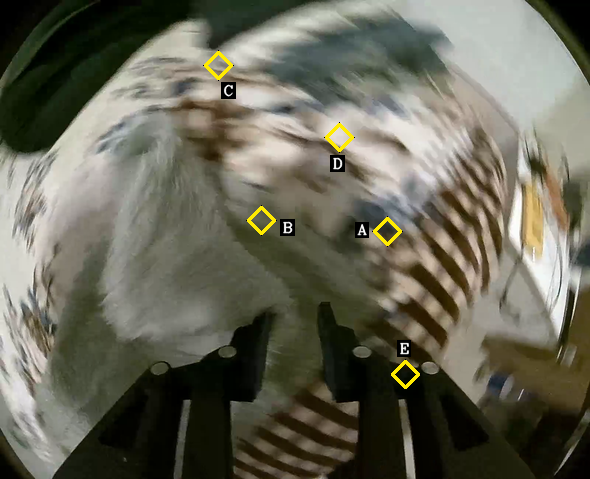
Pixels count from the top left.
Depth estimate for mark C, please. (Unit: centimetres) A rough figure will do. 26
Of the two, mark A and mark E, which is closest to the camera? mark E
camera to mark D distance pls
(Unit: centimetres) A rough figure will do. 24
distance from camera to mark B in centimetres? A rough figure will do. 22
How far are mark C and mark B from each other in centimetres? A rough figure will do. 29
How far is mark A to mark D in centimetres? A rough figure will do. 12
